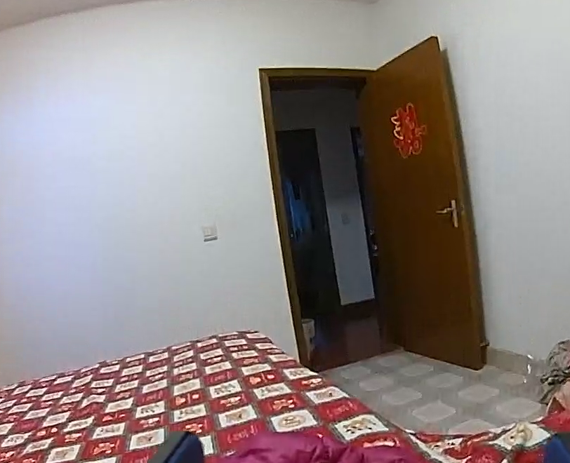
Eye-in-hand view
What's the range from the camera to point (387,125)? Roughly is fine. 277 cm
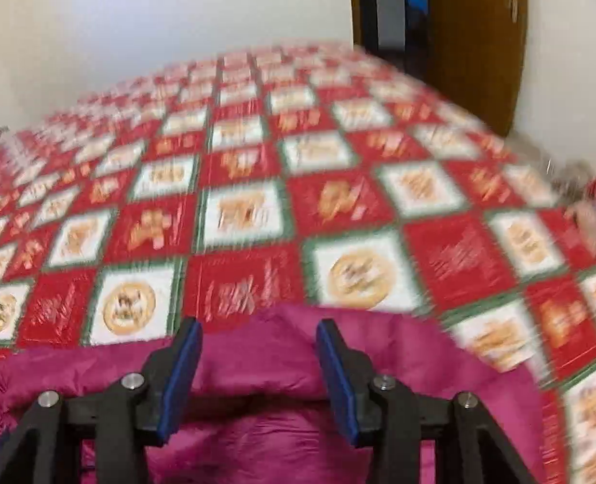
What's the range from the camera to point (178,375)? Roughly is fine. 8 cm
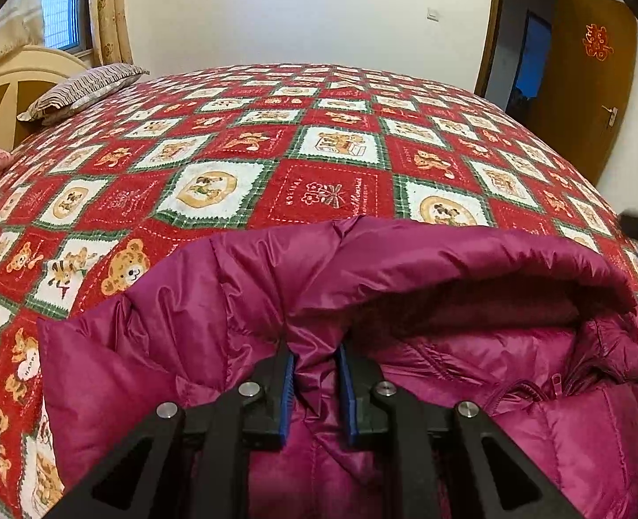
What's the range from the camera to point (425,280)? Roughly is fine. 9 cm
